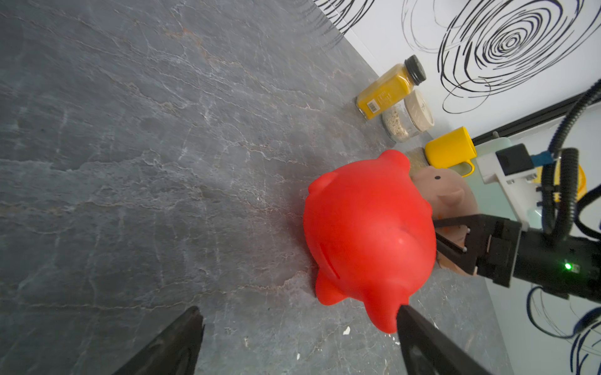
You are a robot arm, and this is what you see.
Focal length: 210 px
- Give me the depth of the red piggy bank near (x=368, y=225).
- Around 14.4 centimeters.
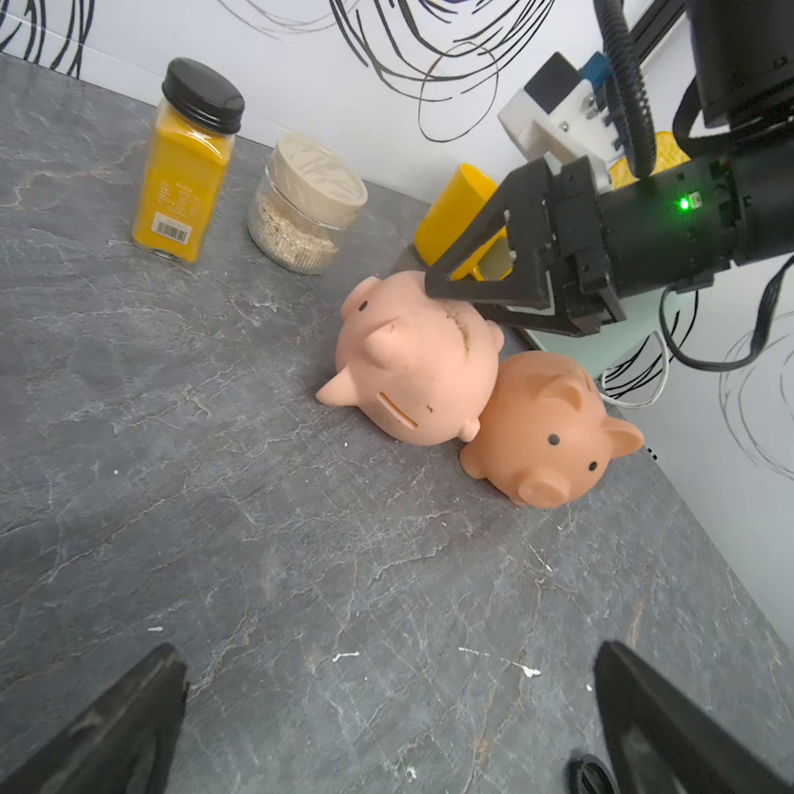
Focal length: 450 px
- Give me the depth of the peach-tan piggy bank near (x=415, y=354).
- Around 26.9 centimeters.
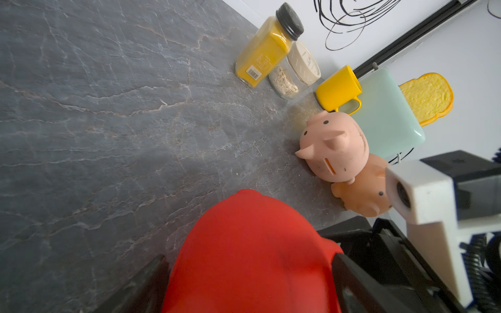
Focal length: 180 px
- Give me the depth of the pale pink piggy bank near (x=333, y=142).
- Around 25.9 centimeters.
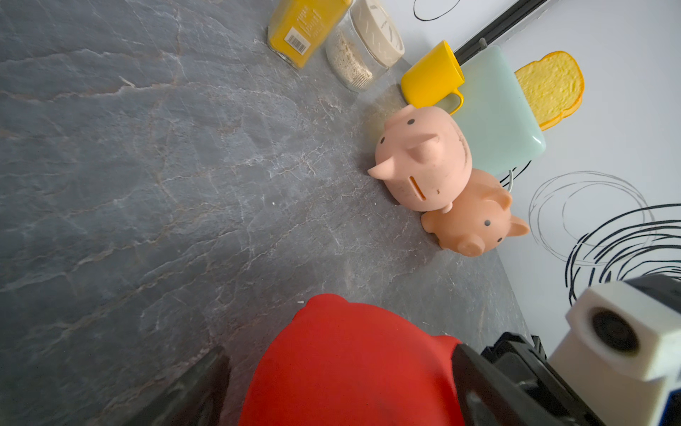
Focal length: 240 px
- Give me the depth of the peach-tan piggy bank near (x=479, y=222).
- Around 29.4 centimeters.
